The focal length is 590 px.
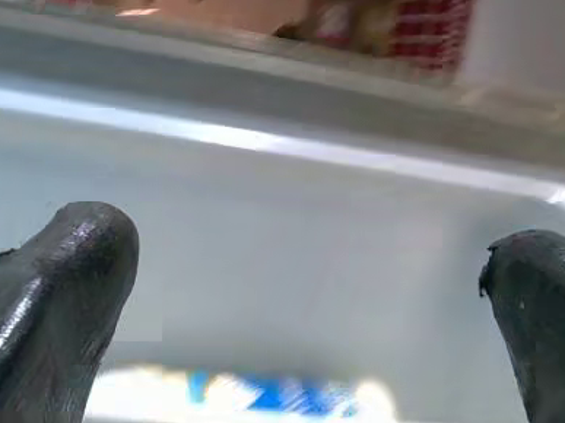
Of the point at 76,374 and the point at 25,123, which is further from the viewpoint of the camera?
the point at 25,123

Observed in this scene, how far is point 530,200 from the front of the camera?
236mm

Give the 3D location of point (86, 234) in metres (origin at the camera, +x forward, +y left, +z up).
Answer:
(0.084, 0.028, -0.003)

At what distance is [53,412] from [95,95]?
166 mm

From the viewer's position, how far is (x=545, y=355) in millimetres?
84

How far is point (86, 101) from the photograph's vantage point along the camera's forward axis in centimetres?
21.5

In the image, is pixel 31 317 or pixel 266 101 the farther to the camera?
pixel 266 101

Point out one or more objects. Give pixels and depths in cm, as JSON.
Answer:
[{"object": "blue label", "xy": [263, 396], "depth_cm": 22.7}]

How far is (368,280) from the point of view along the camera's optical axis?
9.31 inches

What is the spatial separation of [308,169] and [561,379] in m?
0.153

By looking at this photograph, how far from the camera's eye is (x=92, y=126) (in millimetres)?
212

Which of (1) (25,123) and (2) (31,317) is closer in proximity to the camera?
(2) (31,317)

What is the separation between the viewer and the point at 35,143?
209mm

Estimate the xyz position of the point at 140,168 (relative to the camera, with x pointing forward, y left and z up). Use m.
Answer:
(0.216, 0.052, 0.016)

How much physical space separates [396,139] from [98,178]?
0.118 m

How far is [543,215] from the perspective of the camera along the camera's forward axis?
236 millimetres

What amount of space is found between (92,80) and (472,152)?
15.3 cm

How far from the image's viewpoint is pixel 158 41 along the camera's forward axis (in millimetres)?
219
